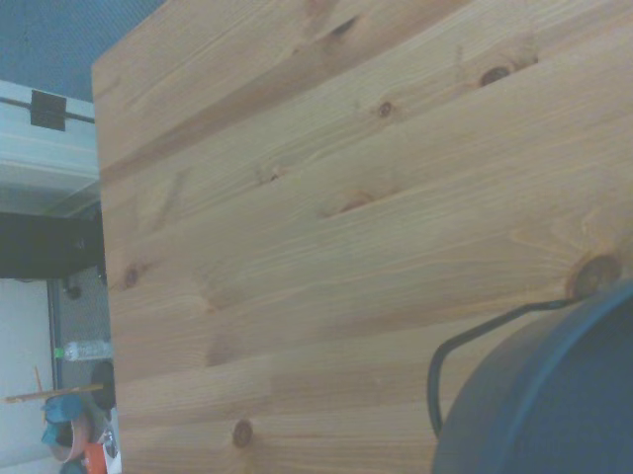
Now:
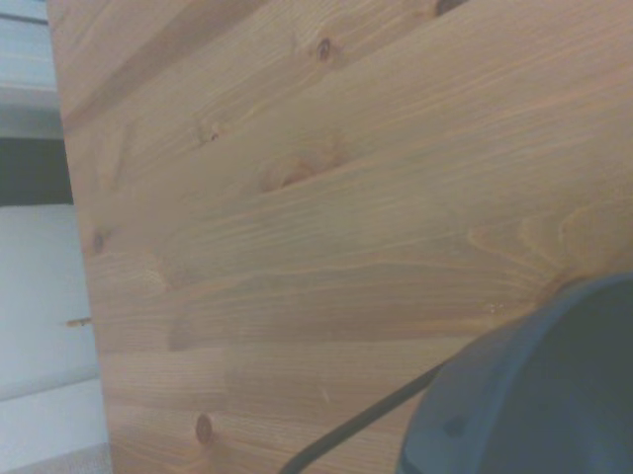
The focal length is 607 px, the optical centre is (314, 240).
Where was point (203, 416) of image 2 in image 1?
[242, 421]
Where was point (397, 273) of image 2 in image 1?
[448, 269]
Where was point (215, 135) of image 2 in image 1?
[275, 176]
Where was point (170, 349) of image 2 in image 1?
[209, 365]
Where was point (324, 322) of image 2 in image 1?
[379, 317]
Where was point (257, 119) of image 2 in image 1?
[319, 162]
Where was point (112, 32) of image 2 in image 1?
[169, 97]
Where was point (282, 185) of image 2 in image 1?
[341, 211]
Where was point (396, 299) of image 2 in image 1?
[446, 290]
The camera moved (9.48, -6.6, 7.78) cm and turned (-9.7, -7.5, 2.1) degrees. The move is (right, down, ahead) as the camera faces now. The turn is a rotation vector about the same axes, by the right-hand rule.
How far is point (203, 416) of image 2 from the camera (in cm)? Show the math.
In image 1: (242, 421)
Lens distortion: small
Without the rotation = (242, 421) rotated by (9.7, 7.5, -2.1) degrees = (328, 314)
Disparity in x = 328 - 203 = 125 px
Pixels from centre = 328 - 314 = 14 px
Depth = (focal length × move right - pixels from centre × move ahead) / disparity = (607 × 9.48 - 14 × 7.78) / 125 = (5754.36 - 108.92) / 125 = 5645.44 / 125 = 45.2 cm
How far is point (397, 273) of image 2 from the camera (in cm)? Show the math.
In image 1: (448, 269)
Lens distortion: small
Without the rotation = (448, 269) rotated by (9.7, 7.5, -2.1) degrees = (535, 158)
Disparity in x = 535 - 397 = 138 px
Pixels from centre = 535 - 314 = 221 px
Depth = (focal length × move right - pixels from centre × move ahead) / disparity = (607 × 9.48 - 221 × 7.78) / 138 = (5754.36 - 1719.38) / 138 = 4034.98 / 138 = 29.2 cm
